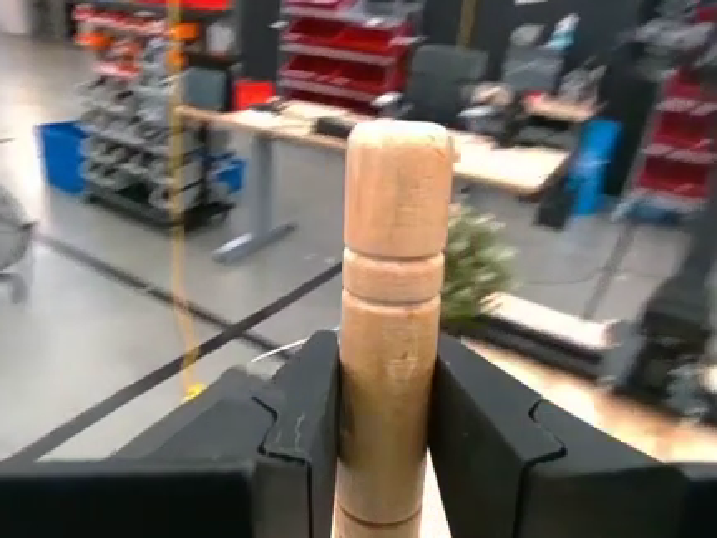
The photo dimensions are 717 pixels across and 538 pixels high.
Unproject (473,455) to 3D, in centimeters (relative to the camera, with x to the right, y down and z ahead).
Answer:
(1.6, 2.5, 7.4)

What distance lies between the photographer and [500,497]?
0.065 m

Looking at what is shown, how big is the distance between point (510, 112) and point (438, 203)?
2.852 m

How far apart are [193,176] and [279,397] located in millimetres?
3203

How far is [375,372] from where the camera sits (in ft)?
0.286

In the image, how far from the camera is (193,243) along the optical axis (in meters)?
3.097

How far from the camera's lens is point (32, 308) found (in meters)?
2.303

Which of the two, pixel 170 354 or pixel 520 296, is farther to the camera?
pixel 520 296

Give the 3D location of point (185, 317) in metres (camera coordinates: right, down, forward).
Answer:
(-0.780, 0.220, 2.382)

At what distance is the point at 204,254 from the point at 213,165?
0.651 m

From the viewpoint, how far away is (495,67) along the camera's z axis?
4.799 metres

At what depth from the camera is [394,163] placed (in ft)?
0.258

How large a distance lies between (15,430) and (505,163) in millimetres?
2082

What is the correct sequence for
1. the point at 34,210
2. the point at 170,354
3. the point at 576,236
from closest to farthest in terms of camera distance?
the point at 170,354 < the point at 34,210 < the point at 576,236

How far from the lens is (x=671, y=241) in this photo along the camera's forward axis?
13.038ft

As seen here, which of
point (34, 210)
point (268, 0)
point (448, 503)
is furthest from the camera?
point (268, 0)

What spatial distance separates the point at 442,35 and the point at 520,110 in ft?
8.604

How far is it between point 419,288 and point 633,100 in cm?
469.7

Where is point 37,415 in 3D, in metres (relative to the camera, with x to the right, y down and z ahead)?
(-1.078, 0.493, 1.743)

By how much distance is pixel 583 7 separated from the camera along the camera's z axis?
14.433ft

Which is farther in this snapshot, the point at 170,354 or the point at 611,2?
the point at 611,2

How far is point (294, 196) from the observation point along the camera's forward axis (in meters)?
3.999

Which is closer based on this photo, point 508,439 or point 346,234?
point 508,439
